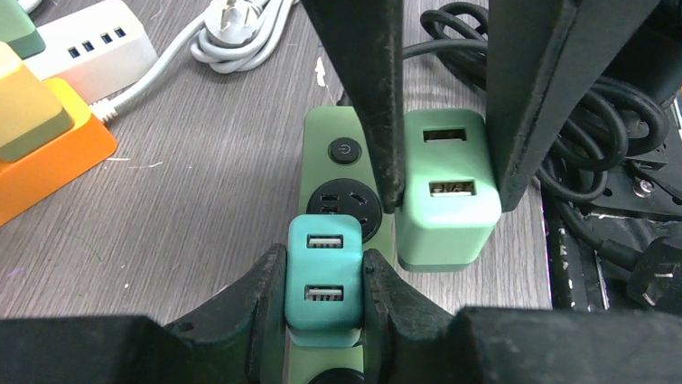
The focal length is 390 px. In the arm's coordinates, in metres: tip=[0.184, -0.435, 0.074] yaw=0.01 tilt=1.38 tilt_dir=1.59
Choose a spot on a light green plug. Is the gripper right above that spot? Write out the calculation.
Light green plug: at (448, 188)
Going straight down, the gripper lands at: (323, 255)
Offset right in the picture ~ 0.036 m
Offset up in the picture ~ 0.001 m
Picture right, in the arm's axes = (cos(yaw), sin(yaw)) = (cos(0.01), sin(0.01)) = (1.000, 0.010)
Picture up, in the arm's axes = (-sin(yaw), cos(yaw)) = (-0.010, 1.000)
Move = offset right * picture right + offset up * picture up = 0.036 * (1.000, 0.010) + 0.001 * (-0.010, 1.000) = (0.036, 0.001) m
Target = tip + move = (0.184, -0.435) + (0.036, 0.001) = (0.220, -0.434) m
Length of the move = sqrt(0.036**2 + 0.001**2) = 0.036 m
Lined up (within 0.02 m)? 0.036 >= 0.02, so no
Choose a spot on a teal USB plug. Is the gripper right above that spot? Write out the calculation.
Teal USB plug: at (323, 283)
Going straight down, the gripper lands at: (323, 255)
Offset right in the picture ~ 0.001 m
Offset up in the picture ~ -0.018 m
Picture right, in the arm's axes = (cos(yaw), sin(yaw)) = (cos(0.01), sin(0.01)) = (1.000, 0.010)
Picture up, in the arm's axes = (-sin(yaw), cos(yaw)) = (-0.010, 1.000)
Move = offset right * picture right + offset up * picture up = 0.001 * (1.000, 0.010) + (-0.018) * (-0.010, 1.000) = (0.001, -0.018) m
Target = tip + move = (0.184, -0.435) + (0.001, -0.018) = (0.185, -0.453) m
Length of the move = sqrt(0.001**2 + (-0.018)**2) = 0.018 m
Lined up (within 0.02 m)? 0.018 < 0.02, so yes
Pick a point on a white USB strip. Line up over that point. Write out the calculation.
White USB strip: at (100, 43)
Going straight down, the gripper lands at: (323, 255)
Offset right in the picture ~ -0.145 m
Offset up in the picture ~ 0.156 m
Picture right, in the arm's axes = (cos(yaw), sin(yaw)) = (cos(0.01), sin(0.01)) = (1.000, 0.010)
Picture up, in the arm's axes = (-sin(yaw), cos(yaw)) = (-0.010, 1.000)
Move = offset right * picture right + offset up * picture up = -0.145 * (1.000, 0.010) + 0.156 * (-0.010, 1.000) = (-0.147, 0.155) m
Target = tip + move = (0.184, -0.435) + (-0.147, 0.155) = (0.037, -0.280) m
Length of the move = sqrt((-0.147)**2 + 0.155**2) = 0.214 m
Lined up before the move (within 0.02 m)? 0.214 >= 0.02, so no
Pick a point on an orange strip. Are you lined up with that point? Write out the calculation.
Orange strip: at (37, 165)
Going straight down, the gripper lands at: (323, 255)
Offset right in the picture ~ -0.159 m
Offset up in the picture ~ 0.068 m
Picture right, in the arm's axes = (cos(yaw), sin(yaw)) = (cos(0.01), sin(0.01)) = (1.000, 0.010)
Picture up, in the arm's axes = (-sin(yaw), cos(yaw)) = (-0.010, 1.000)
Move = offset right * picture right + offset up * picture up = -0.159 * (1.000, 0.010) + 0.068 * (-0.010, 1.000) = (-0.160, 0.066) m
Target = tip + move = (0.184, -0.435) + (-0.160, 0.066) = (0.024, -0.369) m
Length of the move = sqrt((-0.160)**2 + 0.066**2) = 0.173 m
Lined up (within 0.02 m)? 0.173 >= 0.02, so no
